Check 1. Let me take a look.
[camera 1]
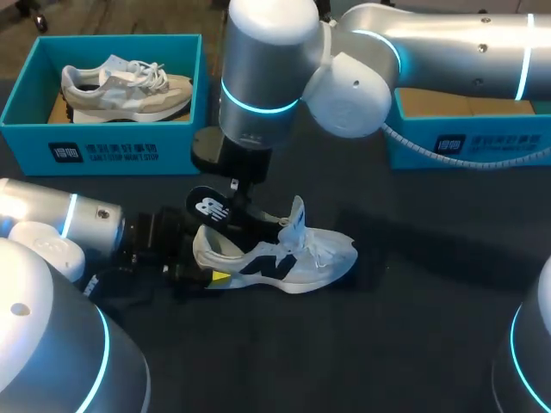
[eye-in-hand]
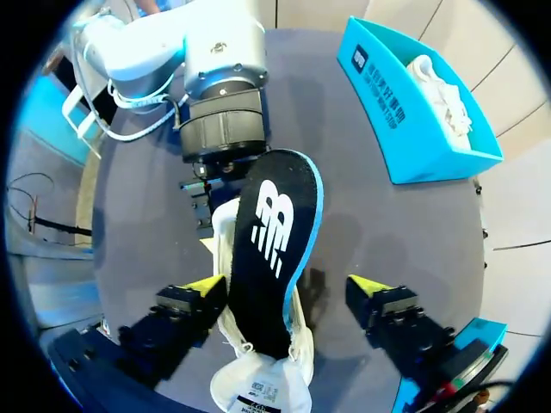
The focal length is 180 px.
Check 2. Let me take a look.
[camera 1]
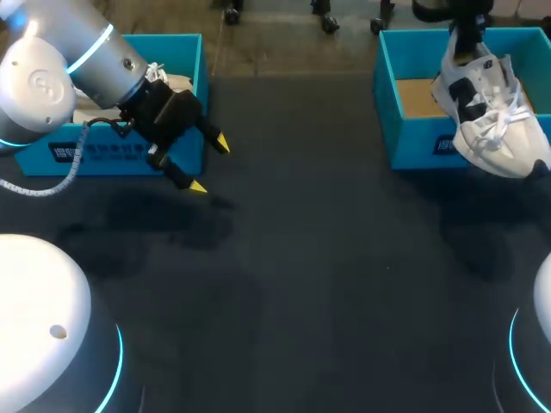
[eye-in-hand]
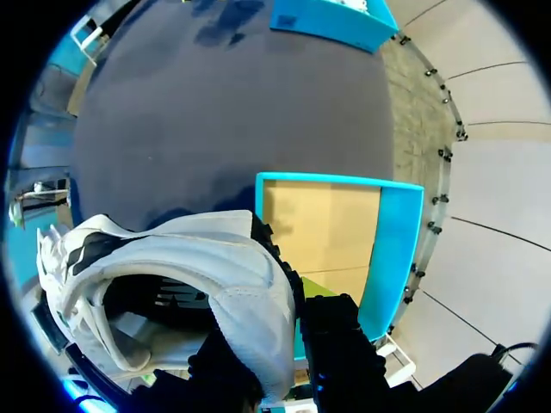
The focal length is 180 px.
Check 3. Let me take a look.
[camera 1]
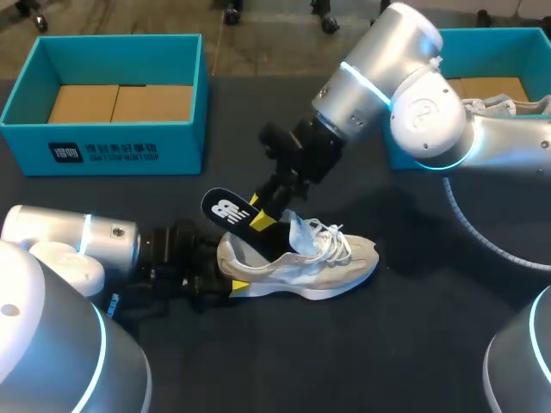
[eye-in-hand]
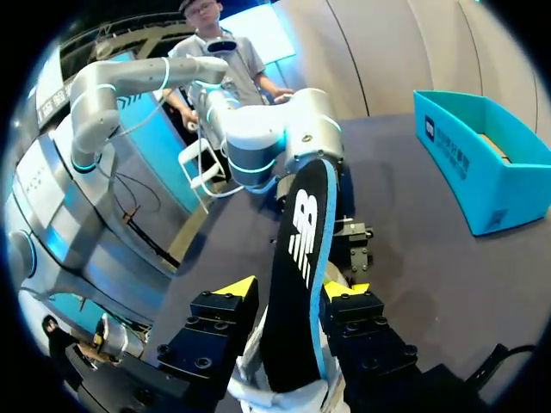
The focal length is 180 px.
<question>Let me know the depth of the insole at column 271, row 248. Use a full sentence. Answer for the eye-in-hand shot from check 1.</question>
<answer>The camera's distance to the insole at column 271, row 248 comes out to 11.4cm.</answer>
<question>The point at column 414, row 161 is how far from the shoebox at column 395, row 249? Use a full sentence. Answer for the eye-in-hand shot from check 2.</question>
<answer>The distance of the shoebox at column 395, row 249 from the point at column 414, row 161 is about 143.9cm.</answer>
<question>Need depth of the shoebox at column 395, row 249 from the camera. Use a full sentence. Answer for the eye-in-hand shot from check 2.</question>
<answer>The distance between the lens and the shoebox at column 395, row 249 is 34.5cm.</answer>
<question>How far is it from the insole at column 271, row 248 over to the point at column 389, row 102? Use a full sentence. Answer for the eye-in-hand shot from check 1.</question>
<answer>Going straight from the insole at column 271, row 248 to the point at column 389, row 102 covers 28.9cm.</answer>
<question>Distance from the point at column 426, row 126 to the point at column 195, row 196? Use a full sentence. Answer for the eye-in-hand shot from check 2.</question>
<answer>The distance of the point at column 195, row 196 from the point at column 426, row 126 is about 203.7cm.</answer>
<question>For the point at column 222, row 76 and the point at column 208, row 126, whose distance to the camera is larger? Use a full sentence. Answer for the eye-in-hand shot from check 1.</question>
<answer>Of the point at column 222, row 76 and the point at column 208, row 126, the one with the larger depth is the point at column 222, row 76.</answer>
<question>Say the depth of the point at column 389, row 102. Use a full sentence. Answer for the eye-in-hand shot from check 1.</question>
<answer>In camera coordinates, the point at column 389, row 102 has a depth of 22.2cm.</answer>
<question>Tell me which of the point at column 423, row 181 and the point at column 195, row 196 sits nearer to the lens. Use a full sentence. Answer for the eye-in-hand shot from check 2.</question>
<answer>Between the point at column 195, row 196 and the point at column 423, row 181, the nearer to the camera turns out to be the point at column 195, row 196.</answer>
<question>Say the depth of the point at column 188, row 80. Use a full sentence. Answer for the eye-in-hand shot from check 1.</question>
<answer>The point at column 188, row 80 has a depth from the camera of 12.4cm.</answer>
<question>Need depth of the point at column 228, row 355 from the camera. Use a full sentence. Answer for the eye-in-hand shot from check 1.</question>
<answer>Seen from the camera, the point at column 228, row 355 lies at a depth of 21.1cm.</answer>
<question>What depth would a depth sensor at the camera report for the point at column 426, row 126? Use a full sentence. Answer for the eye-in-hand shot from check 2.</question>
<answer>As far as I can tell, the point at column 426, row 126 is 128.5cm from the camera.</answer>
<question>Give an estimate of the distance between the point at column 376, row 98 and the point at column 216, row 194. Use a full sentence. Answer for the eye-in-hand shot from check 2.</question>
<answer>A straight line from the point at column 376, row 98 to the point at column 216, row 194 would be 45.6cm long.</answer>
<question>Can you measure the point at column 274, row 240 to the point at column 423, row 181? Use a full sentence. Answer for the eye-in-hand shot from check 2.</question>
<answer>A straight line from the point at column 274, row 240 to the point at column 423, row 181 would be 169.2cm long.</answer>
